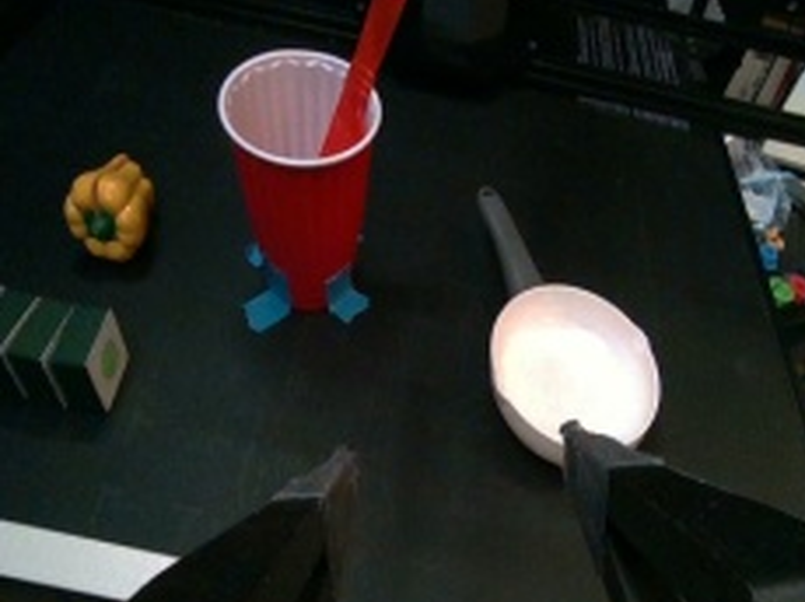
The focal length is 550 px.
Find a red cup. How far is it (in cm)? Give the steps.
Pixel: (306, 208)
Edges: (242, 195), (370, 158)
Apparent size = sqrt((370 - 242)^2 + (195 - 158)^2) = 133 px
True size: about 8.4 cm
Depth = focal length * true size / apparent size = 550 * 8.4 / 133 = 34.7 cm
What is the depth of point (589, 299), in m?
0.433
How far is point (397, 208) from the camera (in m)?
0.495
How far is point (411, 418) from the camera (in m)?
0.383
